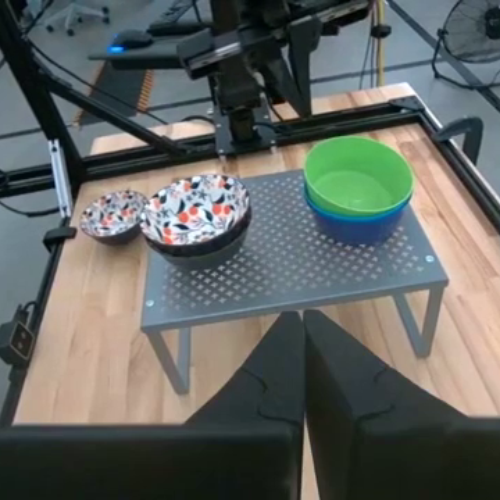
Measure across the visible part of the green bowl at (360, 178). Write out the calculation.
Real size ≈ 11.6 cm
Opposite edges: (304, 176), (411, 176)
Apparent size = 411 - 304 = 107 px
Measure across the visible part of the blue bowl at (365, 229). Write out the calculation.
Real size ≈ 8.8 cm
Opposite edges: (315, 216), (398, 222)
Apparent size = √((398 - 315)² + (222 - 216)²) = 83 px
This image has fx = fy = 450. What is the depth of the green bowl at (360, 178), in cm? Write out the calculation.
Distance from the camera = focal length × real size / apparent size = 450 × 11.6 / 107 = 48.8 cm
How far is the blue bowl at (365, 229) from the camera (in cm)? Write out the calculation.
Distance from the camera = focal length × real size / apparent size = 450 × 8.8 / 83 = 47.7 cm
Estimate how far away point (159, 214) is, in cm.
47.7
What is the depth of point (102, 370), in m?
0.612
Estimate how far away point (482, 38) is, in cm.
252.9
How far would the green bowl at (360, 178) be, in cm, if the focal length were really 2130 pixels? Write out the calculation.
Distance from the camera = focal length × real size / apparent size = 2130 × 11.6 / 107 = 230.9 cm
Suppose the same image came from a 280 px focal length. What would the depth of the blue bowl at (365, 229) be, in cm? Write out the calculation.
Distance from the camera = focal length × real size / apparent size = 280 × 8.8 / 83 = 29.7 cm
